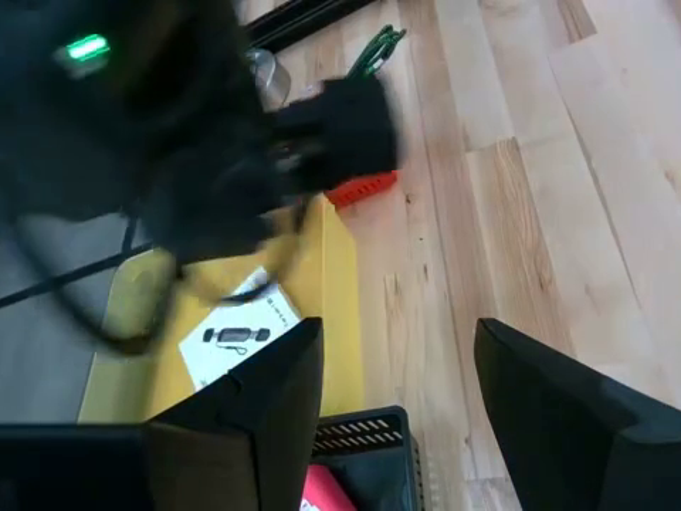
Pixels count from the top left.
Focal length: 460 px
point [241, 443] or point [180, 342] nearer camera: Point [241, 443]
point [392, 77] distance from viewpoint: 503 mm
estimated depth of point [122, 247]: 2271 mm
